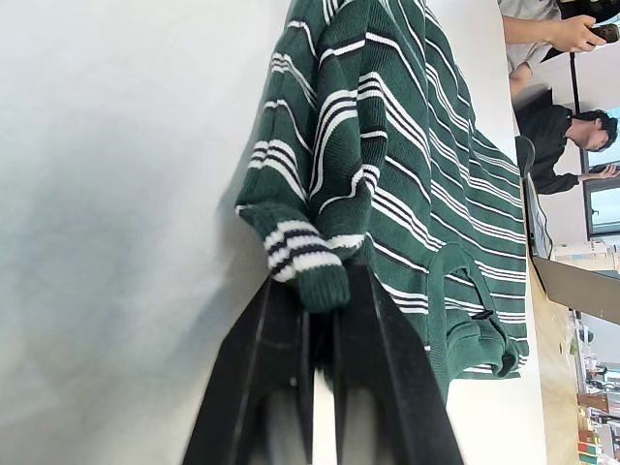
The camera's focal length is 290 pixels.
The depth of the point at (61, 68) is 7.2 cm.
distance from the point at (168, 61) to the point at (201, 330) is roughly 8.2 cm
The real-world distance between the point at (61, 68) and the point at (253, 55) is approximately 6.0 cm.
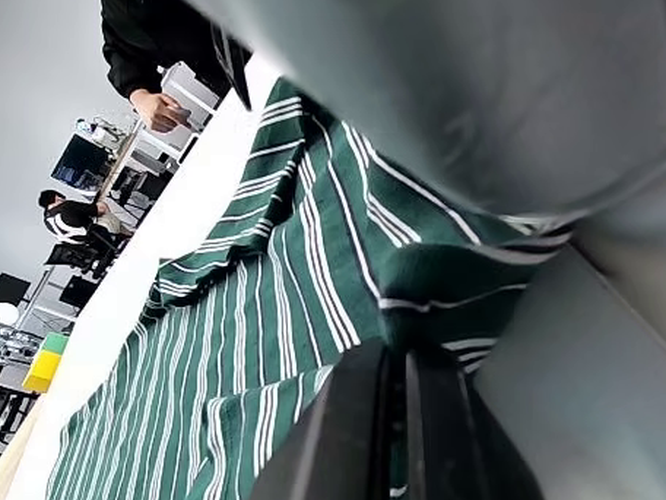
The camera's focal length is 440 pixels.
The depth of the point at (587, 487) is 9.2 cm.
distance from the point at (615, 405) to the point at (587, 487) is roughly 2.0 cm
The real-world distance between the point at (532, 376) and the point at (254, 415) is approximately 10.7 cm.
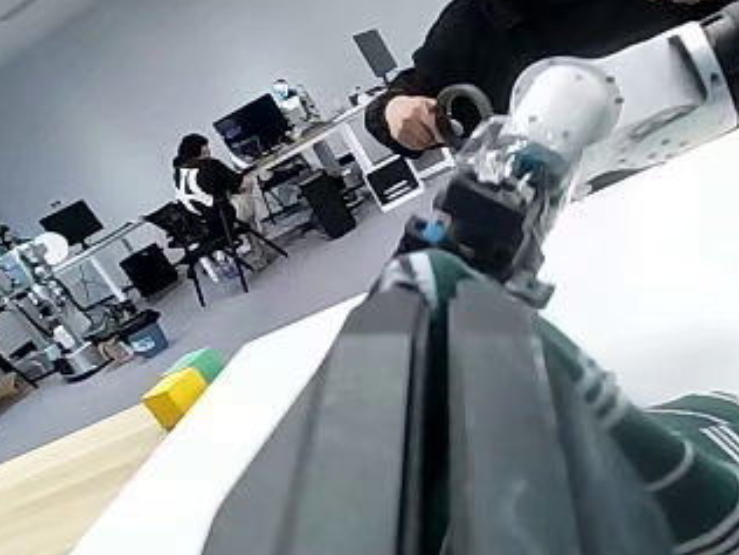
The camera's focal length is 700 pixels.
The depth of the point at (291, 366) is 77.7 cm.
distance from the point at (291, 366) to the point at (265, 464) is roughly 71.7 cm
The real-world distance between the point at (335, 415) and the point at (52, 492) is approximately 98.1 cm.
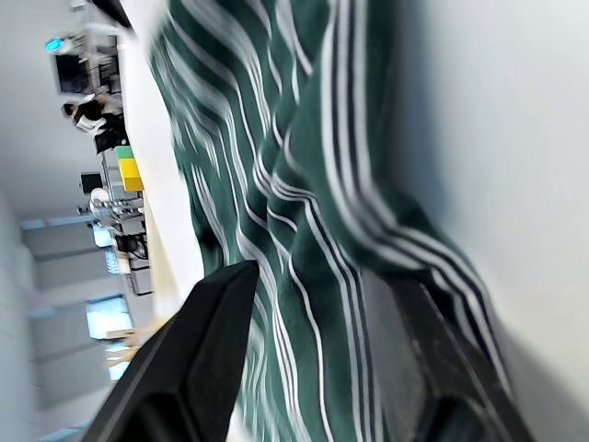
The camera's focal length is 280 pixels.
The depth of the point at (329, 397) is 11.7 cm.
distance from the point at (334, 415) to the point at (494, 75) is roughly 12.9 cm
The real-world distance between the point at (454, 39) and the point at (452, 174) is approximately 3.5 cm.
